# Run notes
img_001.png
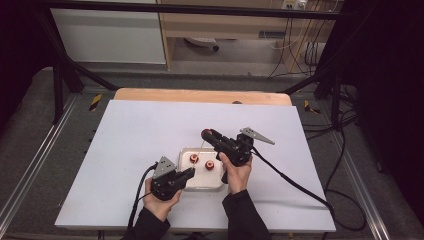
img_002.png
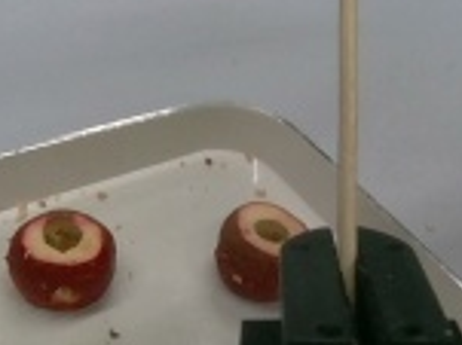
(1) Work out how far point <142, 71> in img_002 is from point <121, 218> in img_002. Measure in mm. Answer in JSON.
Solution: {"result_mm": 93}
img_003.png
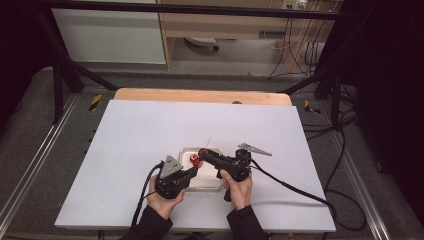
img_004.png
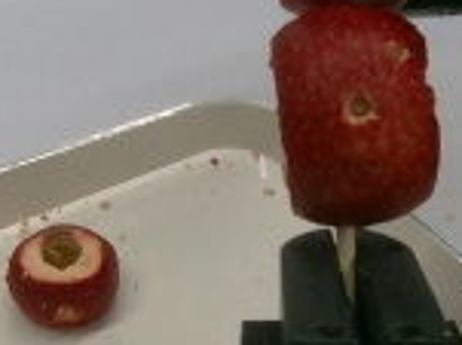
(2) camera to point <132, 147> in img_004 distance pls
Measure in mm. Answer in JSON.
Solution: {"result_mm": 228}
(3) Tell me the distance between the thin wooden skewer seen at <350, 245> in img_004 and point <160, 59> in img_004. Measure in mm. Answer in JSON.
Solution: {"result_mm": 220}
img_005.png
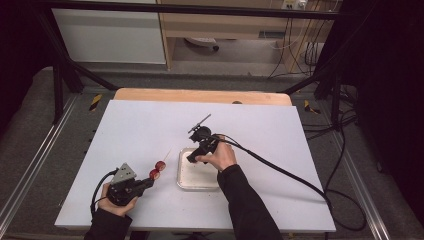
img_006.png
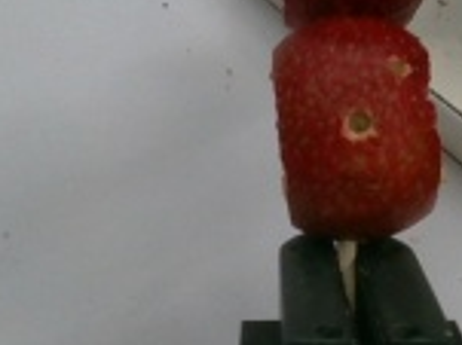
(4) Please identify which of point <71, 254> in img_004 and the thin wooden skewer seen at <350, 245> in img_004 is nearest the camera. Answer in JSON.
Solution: {"result": "thin wooden skewer seen at <350, 245> in img_004"}
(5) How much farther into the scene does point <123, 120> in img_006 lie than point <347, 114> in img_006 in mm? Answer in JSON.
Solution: {"result_mm": 95}
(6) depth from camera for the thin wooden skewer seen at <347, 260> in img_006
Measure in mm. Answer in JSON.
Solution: {"result_mm": 92}
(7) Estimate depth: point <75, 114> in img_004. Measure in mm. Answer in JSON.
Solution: {"result_mm": 259}
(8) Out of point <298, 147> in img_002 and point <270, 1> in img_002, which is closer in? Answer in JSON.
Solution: {"result": "point <298, 147> in img_002"}
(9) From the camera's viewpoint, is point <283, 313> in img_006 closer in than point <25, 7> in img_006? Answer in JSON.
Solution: {"result": true}
